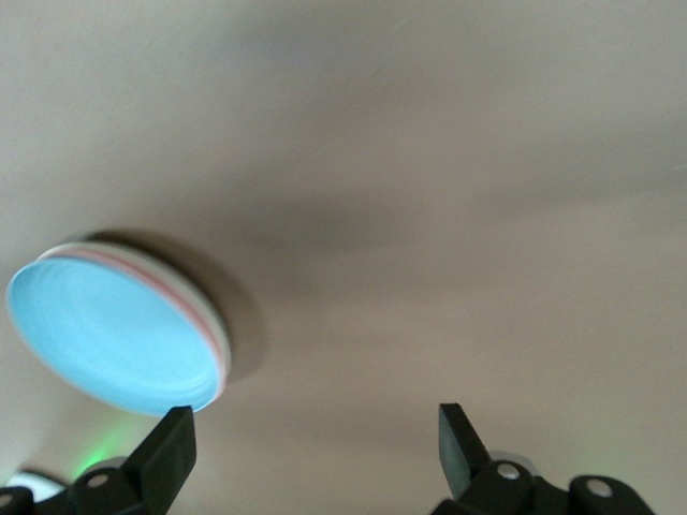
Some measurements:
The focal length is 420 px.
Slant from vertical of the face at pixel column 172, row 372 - 75 degrees
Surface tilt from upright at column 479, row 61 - 90 degrees
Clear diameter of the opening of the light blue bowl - 186 millimetres
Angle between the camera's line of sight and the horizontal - 53 degrees
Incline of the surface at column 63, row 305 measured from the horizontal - 27 degrees
